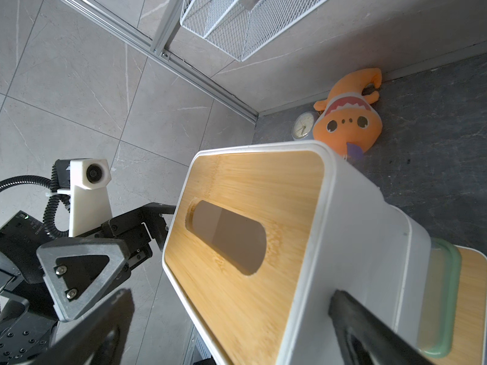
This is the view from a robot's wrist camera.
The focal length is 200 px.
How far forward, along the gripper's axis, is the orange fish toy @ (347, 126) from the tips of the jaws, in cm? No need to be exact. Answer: 34 cm
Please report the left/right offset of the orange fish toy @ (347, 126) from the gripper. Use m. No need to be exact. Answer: 0.21 m right
